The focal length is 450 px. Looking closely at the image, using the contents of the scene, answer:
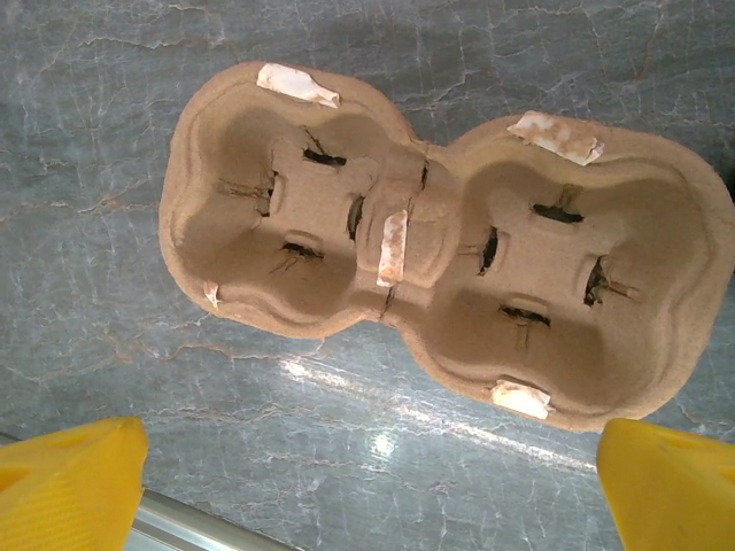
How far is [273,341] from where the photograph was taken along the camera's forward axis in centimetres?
26.4

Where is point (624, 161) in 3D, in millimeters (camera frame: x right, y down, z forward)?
(83, -36, 147)

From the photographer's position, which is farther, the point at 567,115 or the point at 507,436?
the point at 507,436

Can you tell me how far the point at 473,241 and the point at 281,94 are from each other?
0.096 metres

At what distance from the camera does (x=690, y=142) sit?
0.198 m

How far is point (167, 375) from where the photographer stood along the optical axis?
288 millimetres

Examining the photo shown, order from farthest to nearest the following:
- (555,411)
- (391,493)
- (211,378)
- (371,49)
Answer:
(211,378)
(391,493)
(371,49)
(555,411)

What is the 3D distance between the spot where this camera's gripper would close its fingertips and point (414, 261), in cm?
8.5

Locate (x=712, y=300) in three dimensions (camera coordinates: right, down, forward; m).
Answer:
(0.109, 0.009, 0.142)

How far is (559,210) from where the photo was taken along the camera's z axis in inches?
7.54

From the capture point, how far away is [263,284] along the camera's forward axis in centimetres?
19.1

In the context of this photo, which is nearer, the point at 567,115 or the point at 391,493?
the point at 567,115

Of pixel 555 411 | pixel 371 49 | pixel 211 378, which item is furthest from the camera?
pixel 211 378

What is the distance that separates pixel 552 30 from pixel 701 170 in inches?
4.23

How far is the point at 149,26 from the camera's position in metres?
0.266

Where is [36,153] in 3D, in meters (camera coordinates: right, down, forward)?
(-0.226, -0.080, 0.299)

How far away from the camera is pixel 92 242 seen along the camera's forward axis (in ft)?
0.963

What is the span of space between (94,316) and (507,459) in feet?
0.899

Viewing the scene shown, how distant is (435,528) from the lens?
0.815 feet

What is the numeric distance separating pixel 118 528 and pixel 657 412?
0.225 meters

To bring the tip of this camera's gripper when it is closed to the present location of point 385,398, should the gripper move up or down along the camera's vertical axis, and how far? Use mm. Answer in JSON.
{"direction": "down", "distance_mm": 35}

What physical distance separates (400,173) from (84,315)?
0.823 ft

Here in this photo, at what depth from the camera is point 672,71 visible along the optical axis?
197 mm

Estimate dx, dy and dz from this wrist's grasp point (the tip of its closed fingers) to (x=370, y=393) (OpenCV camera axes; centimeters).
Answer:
(-0.1, 3.3, 15.8)

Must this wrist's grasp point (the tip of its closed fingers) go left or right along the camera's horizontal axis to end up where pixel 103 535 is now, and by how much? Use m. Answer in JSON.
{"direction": "left", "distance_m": 0.048}

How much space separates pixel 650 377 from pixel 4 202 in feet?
1.300
